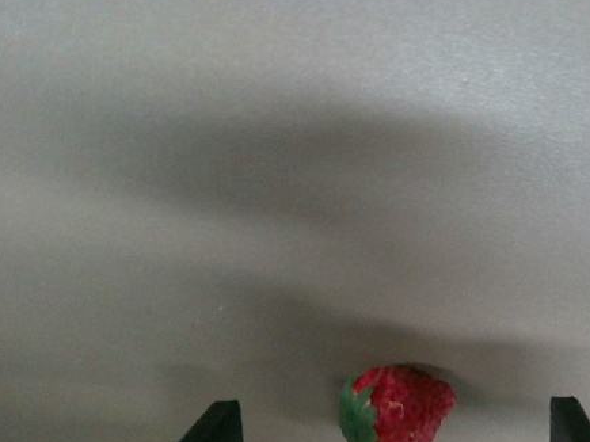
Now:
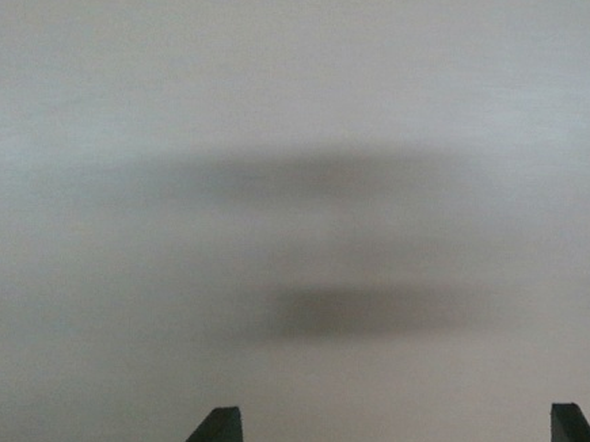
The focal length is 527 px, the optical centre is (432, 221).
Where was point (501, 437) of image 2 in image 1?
[26, 321]
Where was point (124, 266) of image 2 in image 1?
out of view
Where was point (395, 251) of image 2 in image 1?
out of view
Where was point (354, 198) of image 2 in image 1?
out of view
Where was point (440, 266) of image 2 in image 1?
out of view
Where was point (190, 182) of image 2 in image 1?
out of view
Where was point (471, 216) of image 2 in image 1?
out of view
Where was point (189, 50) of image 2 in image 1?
out of view
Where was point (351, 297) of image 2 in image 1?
out of view
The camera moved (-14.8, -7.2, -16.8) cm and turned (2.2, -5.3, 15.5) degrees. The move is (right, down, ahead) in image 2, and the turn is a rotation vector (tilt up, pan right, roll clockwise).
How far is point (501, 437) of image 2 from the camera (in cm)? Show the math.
In image 1: (26, 321)
Lens distortion: small
Without the rotation = (26, 321) rotated by (-2.2, 5.3, -15.5) degrees = (135, 429)
Disparity in x = 135 − 501 = -366 px
Pixels from centre = 135 − 432 = -297 px
Depth = (focal length × move right − pixels from centre × move ahead) ÷ disparity = (527 × (-14.8) − (-297) × (-16.8)) ÷ (-366) = (-7799.6 − 4989.6) ÷ (-366) = -12789.2 ÷ (-366) = 34.9 cm
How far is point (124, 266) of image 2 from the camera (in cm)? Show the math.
In image 1: out of view, so can't triangulate
Depth by eye ≈ 33.3 cm
